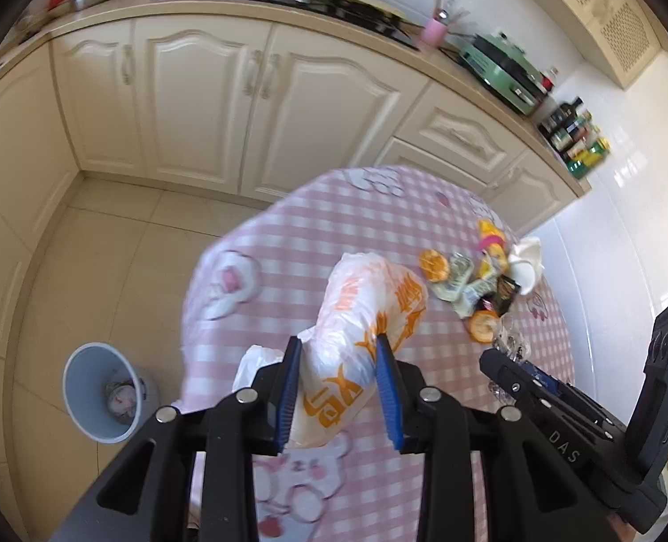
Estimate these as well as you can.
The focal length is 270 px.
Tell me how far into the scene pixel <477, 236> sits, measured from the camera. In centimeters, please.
Roughly 33.8 cm.

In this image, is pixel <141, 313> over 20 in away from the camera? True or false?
True.

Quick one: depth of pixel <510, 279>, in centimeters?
30.4 cm from the camera.

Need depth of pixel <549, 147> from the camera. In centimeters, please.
Estimated at 68.1 cm.

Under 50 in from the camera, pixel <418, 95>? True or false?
True.

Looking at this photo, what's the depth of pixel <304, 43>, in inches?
Maybe 18.1 in.

